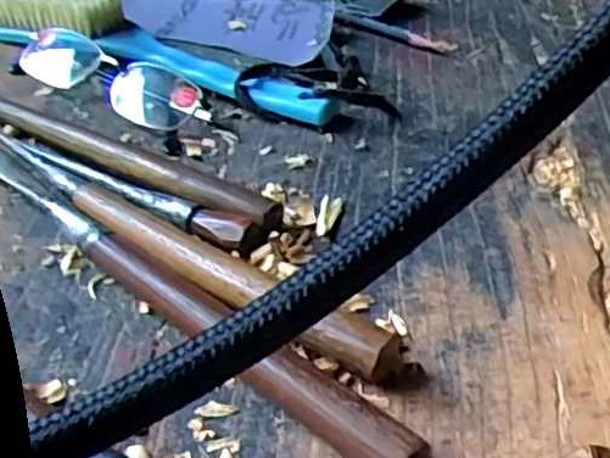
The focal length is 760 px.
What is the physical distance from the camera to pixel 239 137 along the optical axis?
38.8 cm

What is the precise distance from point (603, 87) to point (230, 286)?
0.271 metres

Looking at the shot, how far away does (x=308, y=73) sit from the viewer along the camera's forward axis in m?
0.425

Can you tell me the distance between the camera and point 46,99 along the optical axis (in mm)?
413

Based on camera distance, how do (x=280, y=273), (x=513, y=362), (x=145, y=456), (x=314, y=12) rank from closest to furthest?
1. (x=145, y=456)
2. (x=513, y=362)
3. (x=280, y=273)
4. (x=314, y=12)

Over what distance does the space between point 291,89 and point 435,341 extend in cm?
17.9

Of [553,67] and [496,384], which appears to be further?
[553,67]

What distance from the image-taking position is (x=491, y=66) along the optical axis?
452 millimetres

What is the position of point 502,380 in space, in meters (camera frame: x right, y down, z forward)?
(0.069, 0.053, 0.263)

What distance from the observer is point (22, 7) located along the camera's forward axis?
0.448m

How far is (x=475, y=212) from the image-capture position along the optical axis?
0.337m

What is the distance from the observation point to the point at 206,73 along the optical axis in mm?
417

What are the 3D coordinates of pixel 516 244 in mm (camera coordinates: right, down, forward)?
(90, 6, 319)

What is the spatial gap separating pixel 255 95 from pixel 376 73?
8.1 cm

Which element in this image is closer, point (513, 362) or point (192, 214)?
point (513, 362)

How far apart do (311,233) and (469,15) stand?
25.5 centimetres

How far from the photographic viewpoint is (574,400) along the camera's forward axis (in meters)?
0.256

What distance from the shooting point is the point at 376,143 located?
1.258 ft

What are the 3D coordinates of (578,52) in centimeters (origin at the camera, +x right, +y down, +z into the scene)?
(16.7, -10.7, 45.7)

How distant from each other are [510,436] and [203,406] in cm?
10.2

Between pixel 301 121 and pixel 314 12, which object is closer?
pixel 301 121

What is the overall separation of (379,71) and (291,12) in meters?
0.079

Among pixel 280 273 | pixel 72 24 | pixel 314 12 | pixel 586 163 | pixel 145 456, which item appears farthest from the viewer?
pixel 314 12
